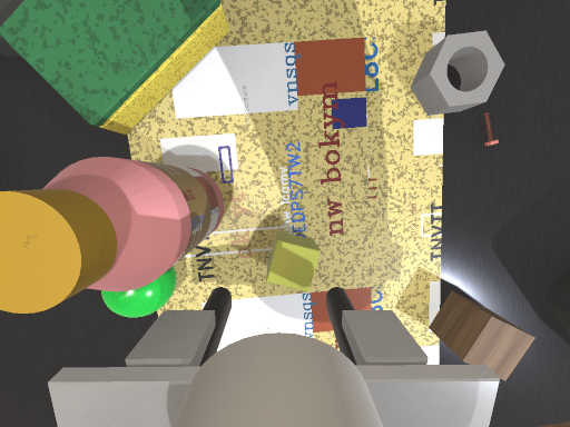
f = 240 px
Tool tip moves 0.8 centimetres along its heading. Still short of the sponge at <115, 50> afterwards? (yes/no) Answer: yes
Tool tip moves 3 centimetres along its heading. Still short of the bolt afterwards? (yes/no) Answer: yes
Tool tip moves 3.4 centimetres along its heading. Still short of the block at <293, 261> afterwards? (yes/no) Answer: no
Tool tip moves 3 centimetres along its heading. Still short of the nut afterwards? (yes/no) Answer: yes
